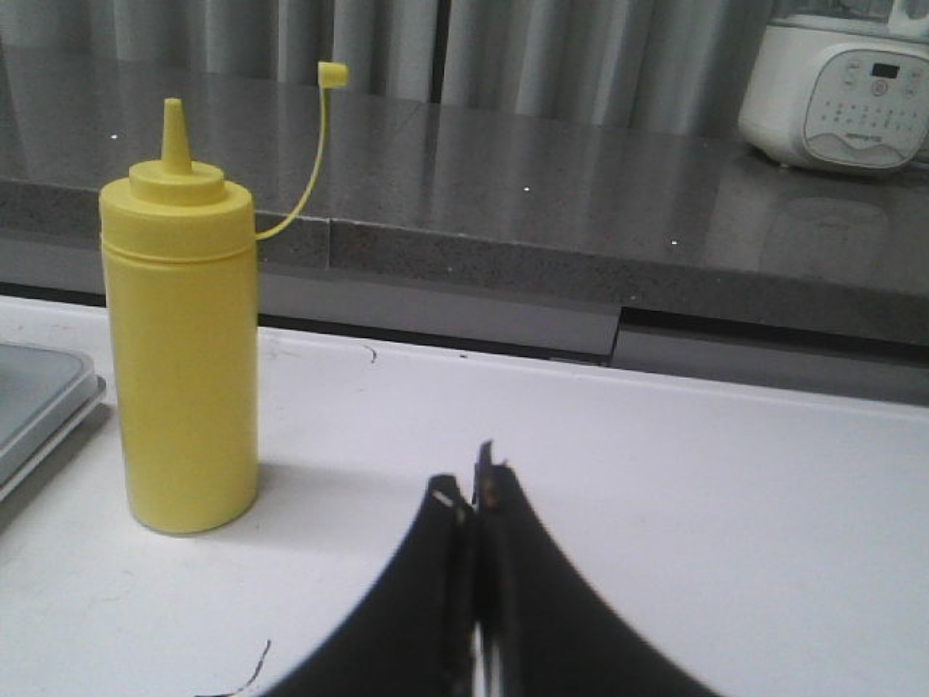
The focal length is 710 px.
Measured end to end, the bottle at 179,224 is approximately twenty centimetres.
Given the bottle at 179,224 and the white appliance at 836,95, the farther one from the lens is the white appliance.
